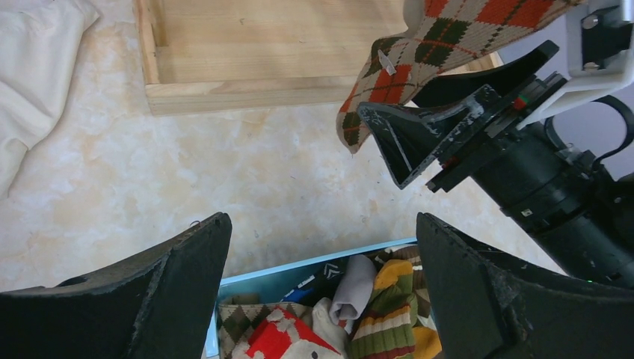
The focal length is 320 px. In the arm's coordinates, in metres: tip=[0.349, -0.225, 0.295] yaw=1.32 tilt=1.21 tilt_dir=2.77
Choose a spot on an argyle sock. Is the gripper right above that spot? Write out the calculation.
Argyle sock: pixel (404, 57)
Where the gripper would land: (254, 262)
Error right in the image ≈ 0.081 m
Error up in the image ≈ 0.144 m
Image right, in the arm's axes = (cos(yaw), sin(yaw)) = (cos(1.32), sin(1.32)) = (0.248, 0.969)
Image up, in the arm's axes = (-sin(yaw), cos(yaw)) = (-0.969, 0.248)
Move = error right × image right + error up × image up = 0.081 × (0.248, 0.969) + 0.144 × (-0.969, 0.248) = (-0.119, 0.114) m
New position = tip + move = (0.349, -0.225) + (-0.119, 0.114) = (0.230, -0.111) m
Length of the move = √((-0.119)² + 0.114²) = 0.165 m
Lined up (within 0.02 m)? 0.165 ≥ 0.02, so no
